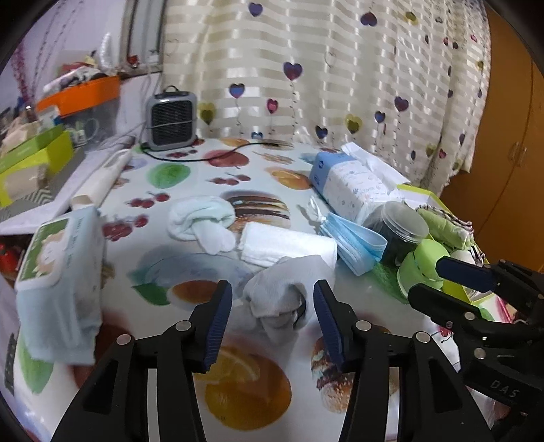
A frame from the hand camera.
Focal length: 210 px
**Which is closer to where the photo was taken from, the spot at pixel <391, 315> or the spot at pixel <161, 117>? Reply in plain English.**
Between the spot at pixel <391, 315> and the spot at pixel <161, 117>, the one more in the foreground is the spot at pixel <391, 315>.

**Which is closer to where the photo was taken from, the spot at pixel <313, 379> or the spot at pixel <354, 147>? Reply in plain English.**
Between the spot at pixel <313, 379> and the spot at pixel <354, 147>, the one more in the foreground is the spot at pixel <313, 379>.

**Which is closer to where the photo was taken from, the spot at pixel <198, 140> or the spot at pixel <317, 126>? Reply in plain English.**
Between the spot at pixel <198, 140> and the spot at pixel <317, 126>, the one more in the foreground is the spot at pixel <198, 140>.

